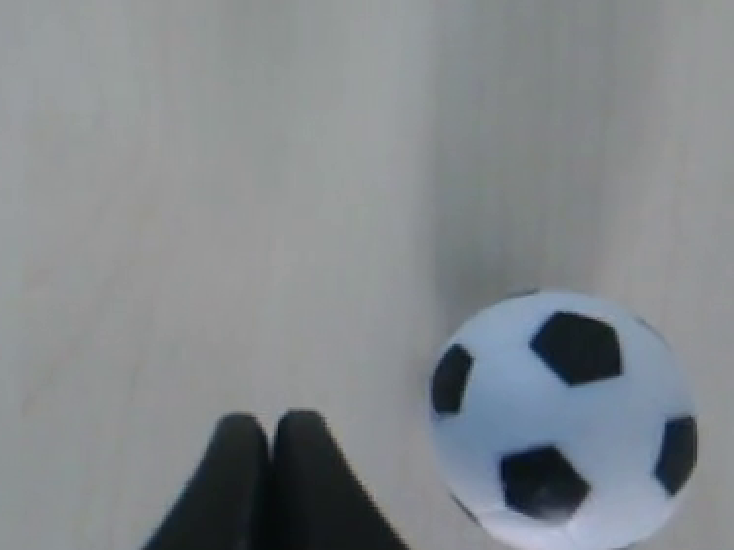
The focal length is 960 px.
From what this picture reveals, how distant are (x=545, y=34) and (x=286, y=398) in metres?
0.064

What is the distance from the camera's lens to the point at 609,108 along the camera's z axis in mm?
145

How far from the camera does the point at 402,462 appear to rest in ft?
0.479

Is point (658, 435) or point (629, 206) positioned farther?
point (629, 206)

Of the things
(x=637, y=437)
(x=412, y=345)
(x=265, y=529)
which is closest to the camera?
(x=265, y=529)

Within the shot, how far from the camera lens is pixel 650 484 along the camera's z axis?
120mm

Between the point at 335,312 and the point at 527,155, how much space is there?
36mm

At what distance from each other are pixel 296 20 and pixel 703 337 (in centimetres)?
7.9

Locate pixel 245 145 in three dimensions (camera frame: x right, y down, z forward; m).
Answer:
(-0.017, -0.018, 0.132)

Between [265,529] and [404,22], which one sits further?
[404,22]

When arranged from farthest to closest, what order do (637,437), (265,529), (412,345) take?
1. (412,345)
2. (637,437)
3. (265,529)

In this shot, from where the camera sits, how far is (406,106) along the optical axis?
13.7 centimetres

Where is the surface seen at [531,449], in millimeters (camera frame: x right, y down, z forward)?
(19, 21, 118)

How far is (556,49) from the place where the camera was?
0.141m

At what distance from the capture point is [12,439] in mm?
130

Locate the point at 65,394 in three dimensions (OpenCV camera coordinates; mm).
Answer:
(-41, 16, 131)

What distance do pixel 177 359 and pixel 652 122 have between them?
7.8cm

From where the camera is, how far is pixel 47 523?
13.3cm

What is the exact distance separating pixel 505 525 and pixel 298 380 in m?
0.035

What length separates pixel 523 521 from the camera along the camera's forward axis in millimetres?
121

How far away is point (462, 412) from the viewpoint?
0.405ft

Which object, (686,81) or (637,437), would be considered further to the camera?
(686,81)
